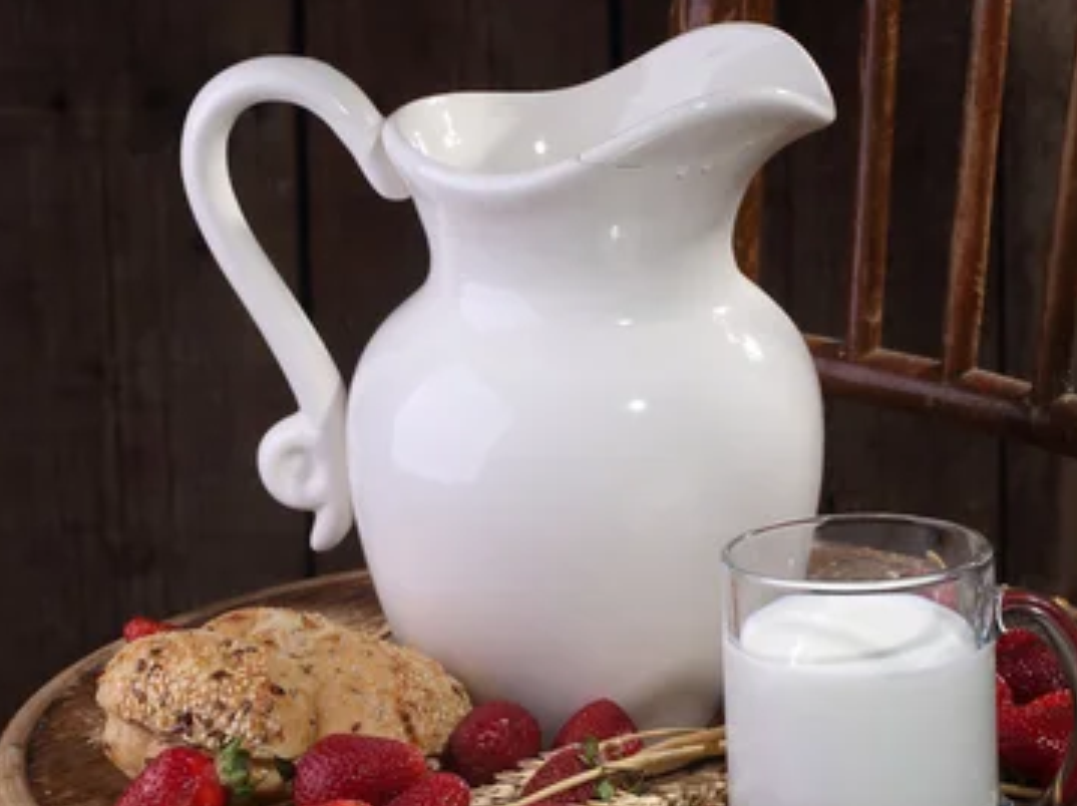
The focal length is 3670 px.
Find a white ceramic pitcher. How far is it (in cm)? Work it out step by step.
Location: (552, 365)
Opposite edges: (533, 94), (570, 708)
Span in pixels = √((570 − 533)² + (708 − 94)²) = 615 px
Real span ≈ 20.1 cm
Distance from the camera = focal length × real span / span in pixels = 3670 × 20.1 / 615 = 119.9 cm
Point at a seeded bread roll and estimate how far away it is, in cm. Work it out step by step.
Location: (272, 690)
Opposite edges: (97, 693), (461, 687)
Span in pixels = √((461 − 97)² + (693 − 687)²) = 364 px
Real span ≈ 11.6 cm
Distance from the camera = focal length × real span / span in pixels = 3670 × 11.6 / 364 = 117.0 cm
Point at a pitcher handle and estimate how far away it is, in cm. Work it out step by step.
Location: (257, 278)
Opposite edges: (269, 55), (317, 548)
Span in pixels = √((317 − 269)² + (548 − 55)²) = 495 px
Real span ≈ 17.4 cm
Distance from the camera = focal length × real span / span in pixels = 3670 × 17.4 / 495 = 129.0 cm
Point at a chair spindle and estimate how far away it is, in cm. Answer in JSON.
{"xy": [994, 1], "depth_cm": 139.6}
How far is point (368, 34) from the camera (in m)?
1.713
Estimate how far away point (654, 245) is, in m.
1.200
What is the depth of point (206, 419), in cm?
175.8
